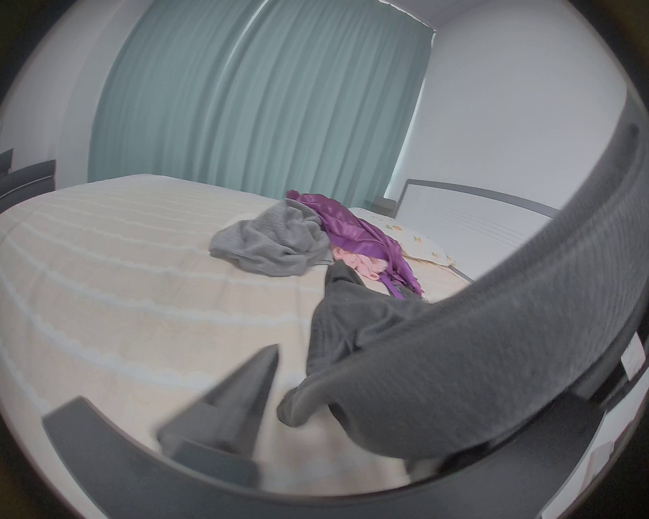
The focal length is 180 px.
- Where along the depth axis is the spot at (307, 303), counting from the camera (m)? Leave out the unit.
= 0.249
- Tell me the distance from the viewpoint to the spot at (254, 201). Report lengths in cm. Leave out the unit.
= 83.0
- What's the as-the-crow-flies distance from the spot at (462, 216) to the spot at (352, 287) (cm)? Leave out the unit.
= 86.1
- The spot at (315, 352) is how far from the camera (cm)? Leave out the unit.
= 18.2
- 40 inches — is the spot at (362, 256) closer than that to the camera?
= Yes
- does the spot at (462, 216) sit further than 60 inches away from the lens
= No
